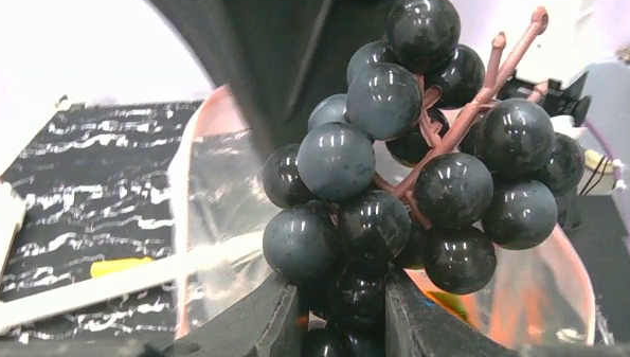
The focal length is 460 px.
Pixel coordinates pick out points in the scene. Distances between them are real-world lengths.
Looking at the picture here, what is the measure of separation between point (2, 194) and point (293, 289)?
25.59 inches

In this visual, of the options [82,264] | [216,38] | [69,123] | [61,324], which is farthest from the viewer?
[69,123]

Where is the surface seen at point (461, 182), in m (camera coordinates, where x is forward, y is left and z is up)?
(0.102, -0.033, -0.001)

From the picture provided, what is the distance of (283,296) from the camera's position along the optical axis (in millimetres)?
103

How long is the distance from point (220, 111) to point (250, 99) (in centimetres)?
1.2

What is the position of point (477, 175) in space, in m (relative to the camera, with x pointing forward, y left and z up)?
(0.103, -0.037, 0.001)

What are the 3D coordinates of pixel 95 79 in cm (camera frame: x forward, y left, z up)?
(89.0, 40.3, 18.1)

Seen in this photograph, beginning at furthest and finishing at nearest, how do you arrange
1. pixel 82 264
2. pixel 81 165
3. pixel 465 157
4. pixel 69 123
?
pixel 69 123
pixel 81 165
pixel 82 264
pixel 465 157

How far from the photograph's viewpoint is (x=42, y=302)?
0.500m

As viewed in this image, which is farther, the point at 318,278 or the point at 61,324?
the point at 61,324

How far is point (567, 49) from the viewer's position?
40.8 cm

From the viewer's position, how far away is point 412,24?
0.110 meters

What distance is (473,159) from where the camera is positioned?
0.105 metres

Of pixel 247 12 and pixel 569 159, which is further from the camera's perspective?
pixel 247 12

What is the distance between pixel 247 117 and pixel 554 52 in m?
0.381

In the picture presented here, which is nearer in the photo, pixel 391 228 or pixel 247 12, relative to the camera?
pixel 391 228

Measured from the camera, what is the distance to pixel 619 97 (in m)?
0.644

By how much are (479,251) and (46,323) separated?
21.28 inches

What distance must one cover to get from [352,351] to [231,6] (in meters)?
0.099

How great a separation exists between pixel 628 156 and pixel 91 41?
33.76 inches

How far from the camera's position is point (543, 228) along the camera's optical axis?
10.1 cm

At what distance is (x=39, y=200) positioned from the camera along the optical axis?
2.218ft

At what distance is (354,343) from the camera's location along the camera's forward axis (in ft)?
0.377
